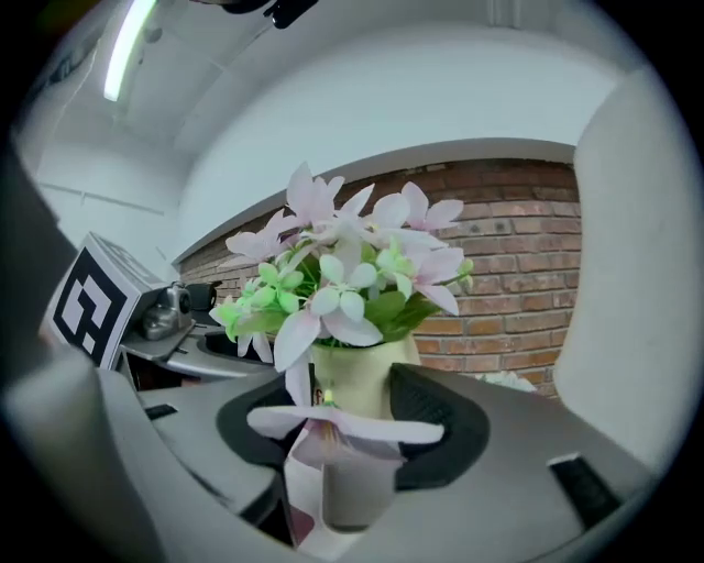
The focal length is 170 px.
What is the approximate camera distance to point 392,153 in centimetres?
40.3

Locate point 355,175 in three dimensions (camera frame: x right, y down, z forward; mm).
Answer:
(17, -355, 510)

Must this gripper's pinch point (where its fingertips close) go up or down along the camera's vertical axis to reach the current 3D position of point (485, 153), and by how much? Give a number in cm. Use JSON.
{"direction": "up", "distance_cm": 42.9}

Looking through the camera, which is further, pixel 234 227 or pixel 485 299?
pixel 234 227

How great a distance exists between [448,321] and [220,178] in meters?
1.496

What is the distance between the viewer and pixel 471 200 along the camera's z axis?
420 millimetres

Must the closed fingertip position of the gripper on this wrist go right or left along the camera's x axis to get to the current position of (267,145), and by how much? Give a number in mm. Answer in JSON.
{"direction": "left", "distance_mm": 404}

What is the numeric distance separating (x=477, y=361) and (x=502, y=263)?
292 mm

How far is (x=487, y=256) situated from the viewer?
15.66 inches

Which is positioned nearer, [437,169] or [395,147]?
[395,147]

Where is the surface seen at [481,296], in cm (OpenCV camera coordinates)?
(37.1, 4.7, 40.1)

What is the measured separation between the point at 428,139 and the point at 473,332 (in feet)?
1.837

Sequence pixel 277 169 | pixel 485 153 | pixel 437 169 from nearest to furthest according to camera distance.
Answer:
pixel 485 153
pixel 437 169
pixel 277 169

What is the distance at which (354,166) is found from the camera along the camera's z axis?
0.465 meters

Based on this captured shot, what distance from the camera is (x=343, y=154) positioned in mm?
458

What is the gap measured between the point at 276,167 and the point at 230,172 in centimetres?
52.3

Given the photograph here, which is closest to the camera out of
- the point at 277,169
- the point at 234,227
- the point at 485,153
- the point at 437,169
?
the point at 485,153

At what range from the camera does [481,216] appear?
0.407 meters

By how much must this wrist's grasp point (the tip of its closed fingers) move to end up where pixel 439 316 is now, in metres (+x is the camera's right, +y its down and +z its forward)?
(0.266, 0.053, 0.340)

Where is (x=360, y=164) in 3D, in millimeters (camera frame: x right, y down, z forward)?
(29, -358, 454)

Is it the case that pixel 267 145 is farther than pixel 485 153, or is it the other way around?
pixel 267 145

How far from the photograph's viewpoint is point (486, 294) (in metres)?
0.395

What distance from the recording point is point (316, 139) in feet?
1.676

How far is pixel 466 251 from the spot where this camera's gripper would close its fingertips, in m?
0.490

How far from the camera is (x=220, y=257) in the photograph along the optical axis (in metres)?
1.010

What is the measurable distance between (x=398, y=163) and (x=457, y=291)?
1.408 feet

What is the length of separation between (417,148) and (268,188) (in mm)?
570
